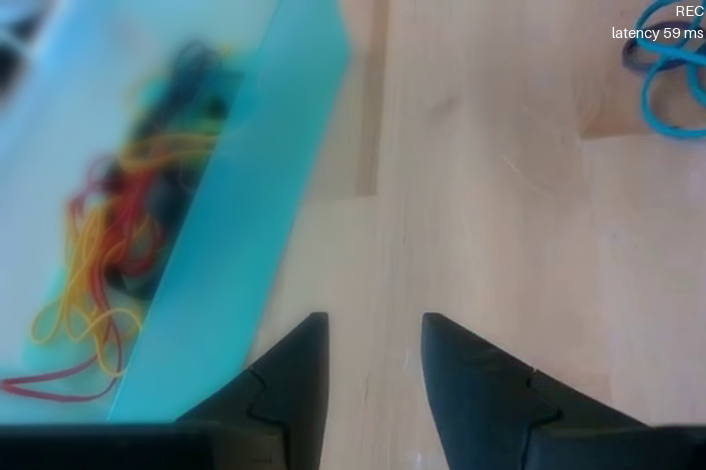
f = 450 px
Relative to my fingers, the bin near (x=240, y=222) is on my left.
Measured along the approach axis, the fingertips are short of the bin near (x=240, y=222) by 8 cm.
